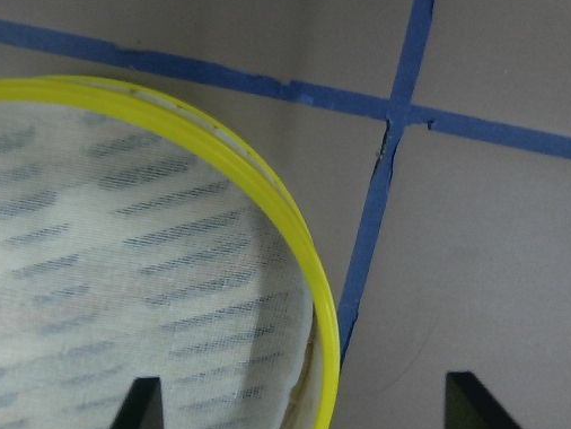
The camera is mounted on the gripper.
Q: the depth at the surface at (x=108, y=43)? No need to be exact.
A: Approximately 0.22 m.
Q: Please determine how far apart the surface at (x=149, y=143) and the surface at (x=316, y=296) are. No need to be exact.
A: About 0.09 m apart.
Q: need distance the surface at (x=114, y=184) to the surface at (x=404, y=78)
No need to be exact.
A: Just about 0.13 m.
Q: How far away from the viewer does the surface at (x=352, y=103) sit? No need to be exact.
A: I'd say 0.23 m.
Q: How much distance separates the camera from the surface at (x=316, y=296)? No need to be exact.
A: Estimated at 0.20 m.
